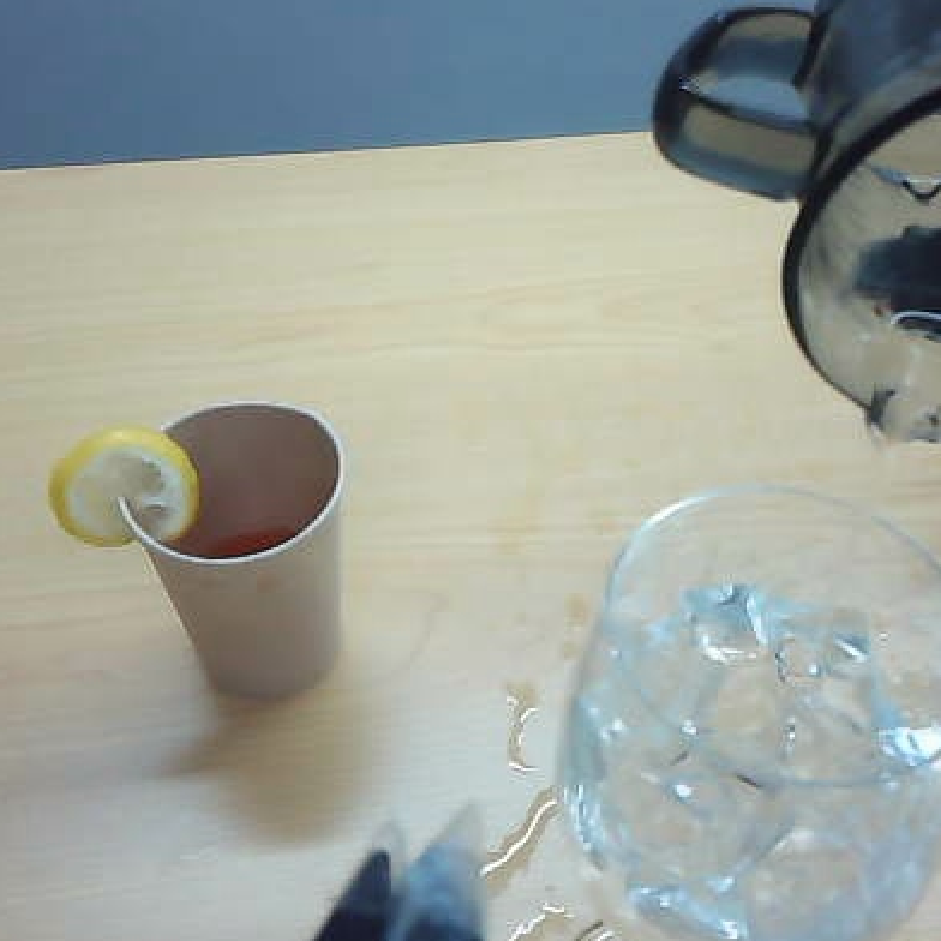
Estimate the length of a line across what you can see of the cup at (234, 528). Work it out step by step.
Actual size: about 10.5 cm
Endpoints: (234, 404), (234, 692)
Size in pixels = 692 - 404 = 288 px
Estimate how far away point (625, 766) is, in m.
0.390
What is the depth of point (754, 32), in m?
0.163
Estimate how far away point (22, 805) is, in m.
0.375
